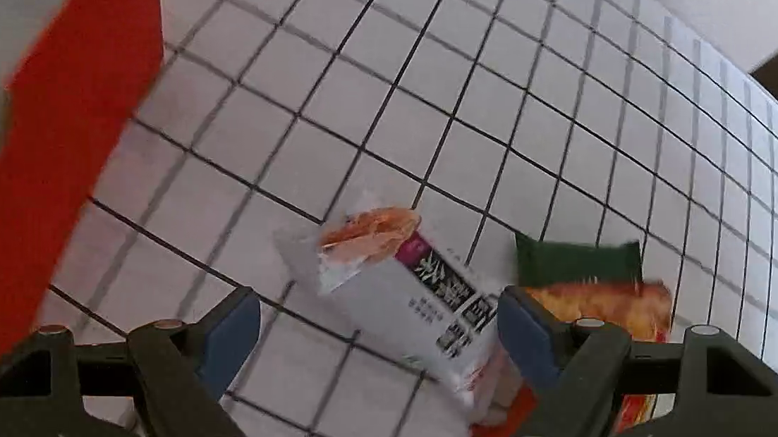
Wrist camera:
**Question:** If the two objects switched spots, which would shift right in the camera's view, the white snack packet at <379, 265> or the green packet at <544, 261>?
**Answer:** the white snack packet

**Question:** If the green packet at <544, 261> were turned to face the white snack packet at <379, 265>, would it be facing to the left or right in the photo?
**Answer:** left

